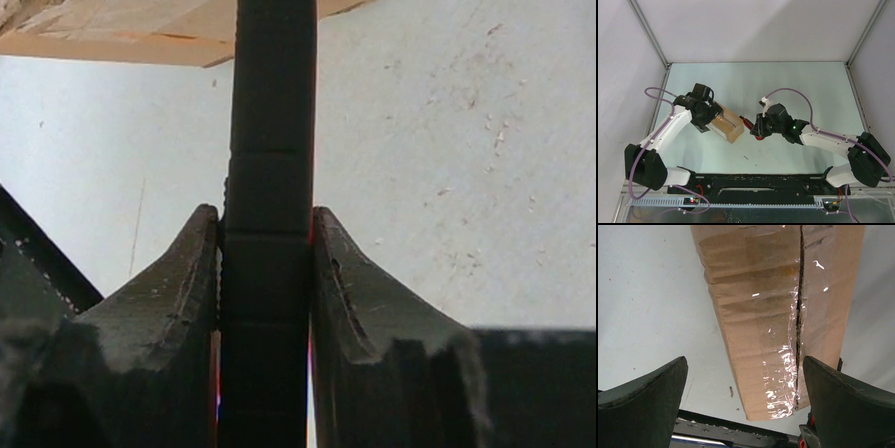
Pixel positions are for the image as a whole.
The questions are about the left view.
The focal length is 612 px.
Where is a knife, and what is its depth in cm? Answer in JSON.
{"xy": [272, 90], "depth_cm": 11.7}
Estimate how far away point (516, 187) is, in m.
0.22
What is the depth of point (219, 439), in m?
0.10
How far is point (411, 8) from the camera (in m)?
0.23
